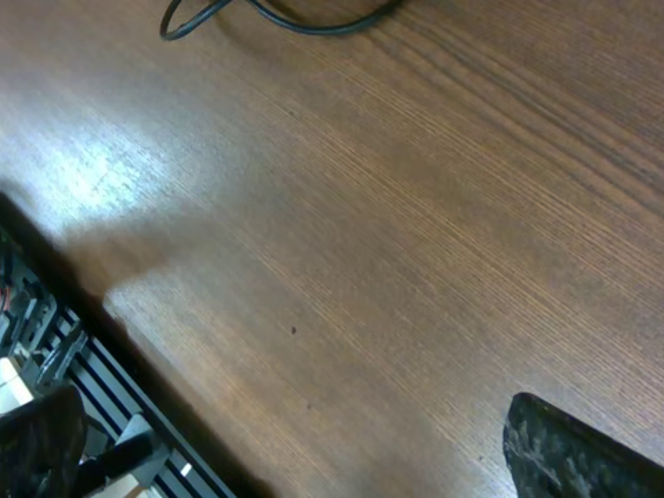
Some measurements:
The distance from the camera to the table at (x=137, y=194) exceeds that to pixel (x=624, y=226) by 12.6 centimeters.
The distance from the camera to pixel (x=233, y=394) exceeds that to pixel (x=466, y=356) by 6.5 centimeters.
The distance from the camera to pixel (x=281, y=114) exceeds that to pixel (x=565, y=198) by 6.4 centimeters.
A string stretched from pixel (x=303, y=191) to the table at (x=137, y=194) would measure 16.5 centimeters.
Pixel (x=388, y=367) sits 31.6 centimeters from the camera.
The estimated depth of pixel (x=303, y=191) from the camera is 33.7 centimeters.
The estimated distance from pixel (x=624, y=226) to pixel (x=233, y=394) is 29.7 centimeters.
